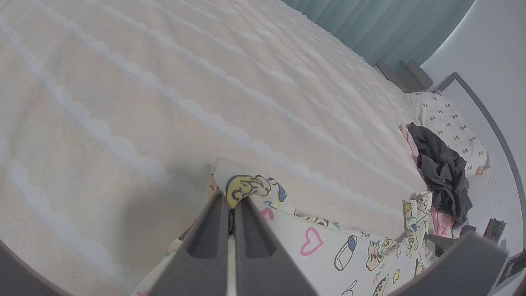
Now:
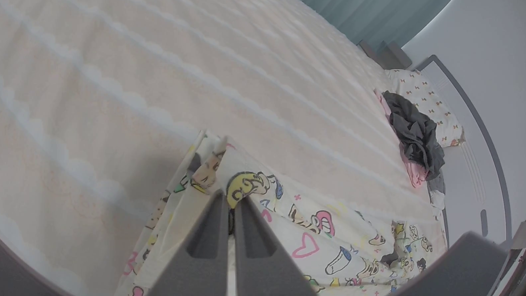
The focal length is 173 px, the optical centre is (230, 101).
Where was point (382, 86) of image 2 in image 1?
[406, 117]
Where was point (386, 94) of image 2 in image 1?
[411, 128]
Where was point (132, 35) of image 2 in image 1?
[73, 107]
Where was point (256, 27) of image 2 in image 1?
[259, 69]
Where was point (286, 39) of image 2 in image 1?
[299, 80]
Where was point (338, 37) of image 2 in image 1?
[356, 63]
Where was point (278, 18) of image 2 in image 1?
[289, 50]
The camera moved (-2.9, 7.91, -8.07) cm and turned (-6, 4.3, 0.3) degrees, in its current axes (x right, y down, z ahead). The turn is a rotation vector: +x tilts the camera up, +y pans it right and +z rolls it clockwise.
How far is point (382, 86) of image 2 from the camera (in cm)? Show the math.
In image 1: (406, 117)
Lens distortion: too large to triangulate
Estimated depth ≈ 72.8 cm
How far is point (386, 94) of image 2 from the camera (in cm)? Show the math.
In image 1: (411, 128)
Lens distortion: too large to triangulate
Estimated depth ≈ 63.1 cm
